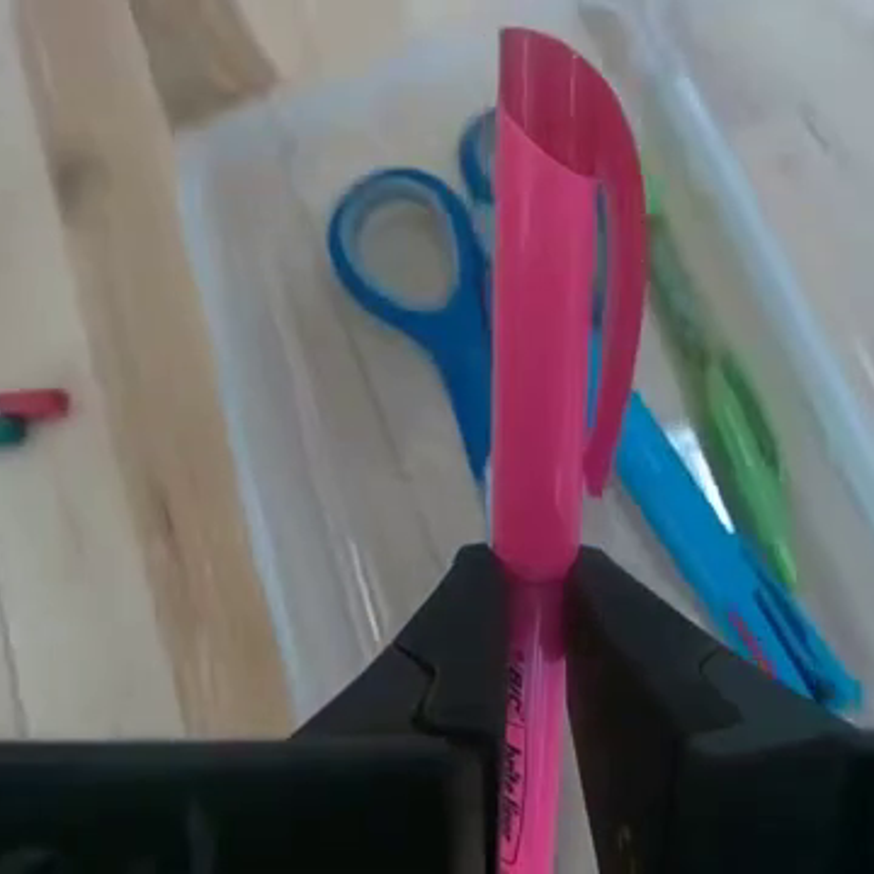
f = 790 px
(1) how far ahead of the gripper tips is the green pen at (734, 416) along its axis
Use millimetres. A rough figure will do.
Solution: Around 85 mm
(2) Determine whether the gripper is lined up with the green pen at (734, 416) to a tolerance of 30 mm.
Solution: No
